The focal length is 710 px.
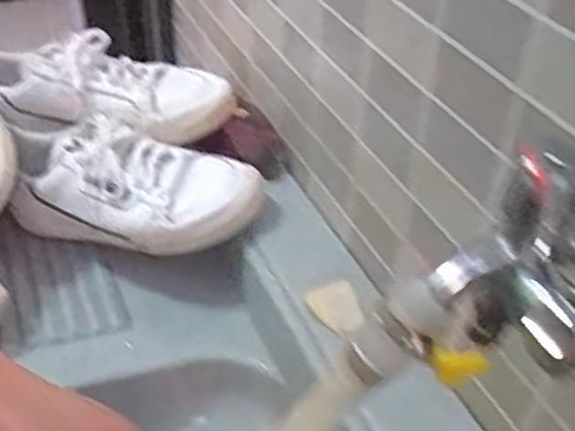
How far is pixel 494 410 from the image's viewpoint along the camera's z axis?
47.0 cm

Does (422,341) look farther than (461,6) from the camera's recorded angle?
No

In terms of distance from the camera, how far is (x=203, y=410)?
0.608 meters

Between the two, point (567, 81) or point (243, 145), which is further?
point (243, 145)

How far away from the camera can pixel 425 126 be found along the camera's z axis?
45.5cm

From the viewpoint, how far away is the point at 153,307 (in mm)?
648

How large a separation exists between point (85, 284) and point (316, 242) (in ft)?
0.719

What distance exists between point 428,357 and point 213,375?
0.359 meters

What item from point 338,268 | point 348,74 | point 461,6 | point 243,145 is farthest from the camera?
point 243,145

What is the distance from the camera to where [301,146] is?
2.121ft

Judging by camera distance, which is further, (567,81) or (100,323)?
(100,323)

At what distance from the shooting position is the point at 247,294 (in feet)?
2.085

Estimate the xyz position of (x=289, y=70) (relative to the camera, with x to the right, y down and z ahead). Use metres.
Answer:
(0.002, -0.129, 0.630)

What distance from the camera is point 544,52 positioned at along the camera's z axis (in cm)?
34.2

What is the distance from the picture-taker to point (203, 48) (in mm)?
849

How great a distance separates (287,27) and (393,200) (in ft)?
0.630

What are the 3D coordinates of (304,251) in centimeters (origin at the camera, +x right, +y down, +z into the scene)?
(1.5, 3.2, 62.4)

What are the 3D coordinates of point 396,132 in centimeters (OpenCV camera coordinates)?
(7.4, -5.7, 49.0)

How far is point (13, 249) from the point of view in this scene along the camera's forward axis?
0.669 m

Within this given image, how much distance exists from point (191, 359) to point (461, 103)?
33.3cm

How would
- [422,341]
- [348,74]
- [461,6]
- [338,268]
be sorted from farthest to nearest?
[338,268] > [348,74] > [461,6] > [422,341]

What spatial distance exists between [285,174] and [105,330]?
0.222 metres

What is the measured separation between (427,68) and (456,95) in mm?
29
